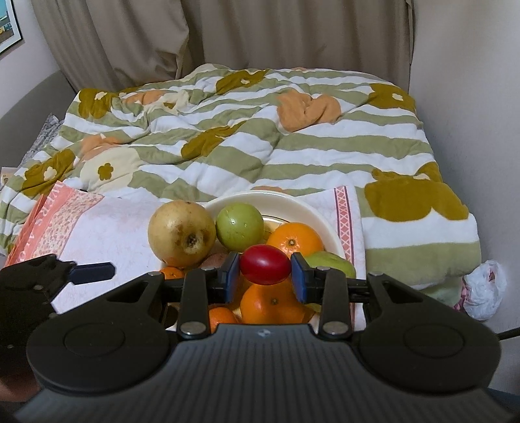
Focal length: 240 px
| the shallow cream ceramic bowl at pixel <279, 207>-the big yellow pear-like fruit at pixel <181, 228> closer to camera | the big yellow pear-like fruit |
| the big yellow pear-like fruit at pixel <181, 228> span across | 7 cm |
